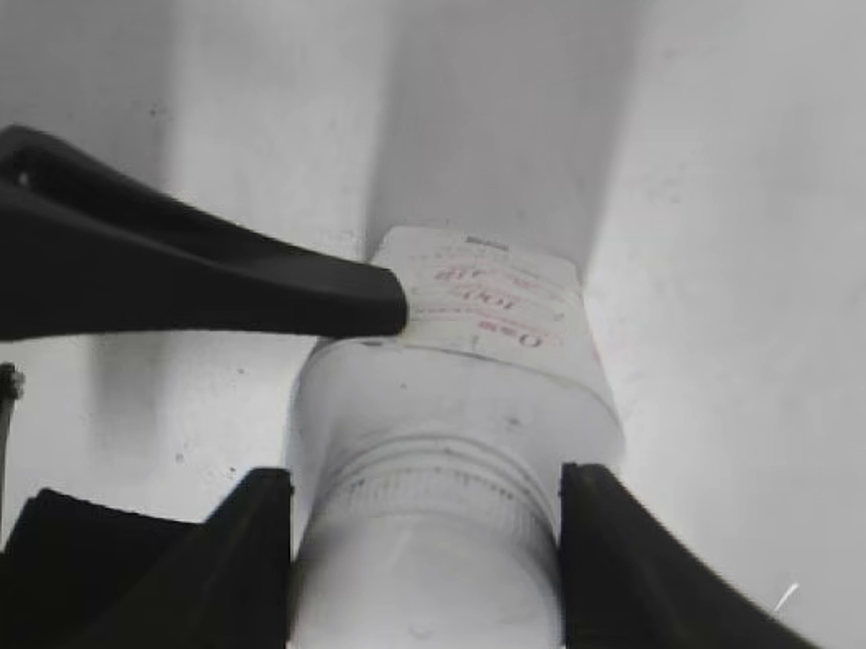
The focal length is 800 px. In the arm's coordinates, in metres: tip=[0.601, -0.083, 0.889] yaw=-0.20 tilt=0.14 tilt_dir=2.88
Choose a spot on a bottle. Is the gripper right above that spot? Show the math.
Bottle: at (435, 435)
Going straight down, the gripper lands at: (429, 525)
Offset right in the image ≈ 0.000 m
Offset up in the image ≈ 0.014 m
Image right, in the arm's axes = (cos(yaw), sin(yaw)) = (cos(-0.20), sin(-0.20)) = (0.980, -0.199)
Image up, in the arm's axes = (-sin(yaw), cos(yaw)) = (0.199, 0.980)
Move = offset right * image right + offset up * image up = 0.000 * (0.980, -0.199) + 0.014 * (0.199, 0.980) = (0.003, 0.014) m
Goal = tip + move = (0.601, -0.083) + (0.003, 0.014) = (0.604, -0.069) m
Length of the move = sqrt(0.003^2 + 0.014^2) = 0.014 m
Lined up (within 0.02 m)? 0.014 < 0.02, so yes
